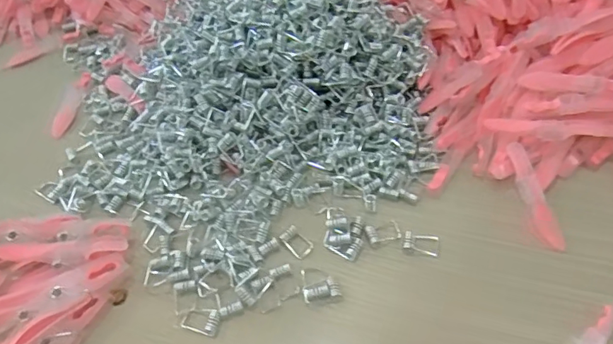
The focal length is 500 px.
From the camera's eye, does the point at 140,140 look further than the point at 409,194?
Yes

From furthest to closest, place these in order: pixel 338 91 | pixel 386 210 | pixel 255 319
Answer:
pixel 338 91, pixel 386 210, pixel 255 319

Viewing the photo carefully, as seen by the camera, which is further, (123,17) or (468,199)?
(123,17)

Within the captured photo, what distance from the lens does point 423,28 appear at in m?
0.435

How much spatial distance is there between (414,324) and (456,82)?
19.3 cm

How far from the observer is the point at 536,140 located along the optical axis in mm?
365

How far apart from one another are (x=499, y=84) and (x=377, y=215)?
14.3 centimetres

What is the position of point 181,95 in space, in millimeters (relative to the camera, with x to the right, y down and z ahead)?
(-100, -61, 398)

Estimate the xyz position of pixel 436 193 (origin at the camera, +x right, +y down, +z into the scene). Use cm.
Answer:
(9.3, 1.5, 35.8)

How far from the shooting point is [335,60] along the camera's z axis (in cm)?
38.3

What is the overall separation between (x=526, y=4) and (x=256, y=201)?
27.7 centimetres

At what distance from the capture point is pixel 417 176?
365 mm

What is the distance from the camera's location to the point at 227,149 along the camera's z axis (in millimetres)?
378

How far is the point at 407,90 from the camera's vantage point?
0.405 metres

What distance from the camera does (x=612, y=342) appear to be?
28.0 cm

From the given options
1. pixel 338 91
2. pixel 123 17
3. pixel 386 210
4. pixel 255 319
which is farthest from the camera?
pixel 123 17

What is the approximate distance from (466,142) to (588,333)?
15.5 centimetres

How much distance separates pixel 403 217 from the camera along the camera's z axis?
0.347 m

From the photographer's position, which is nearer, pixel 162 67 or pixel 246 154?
pixel 246 154

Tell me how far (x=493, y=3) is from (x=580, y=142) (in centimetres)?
13.9

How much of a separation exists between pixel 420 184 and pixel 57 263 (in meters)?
0.252

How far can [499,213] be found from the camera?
34.6cm

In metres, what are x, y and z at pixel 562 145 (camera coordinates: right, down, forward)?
(0.187, -0.019, 0.365)
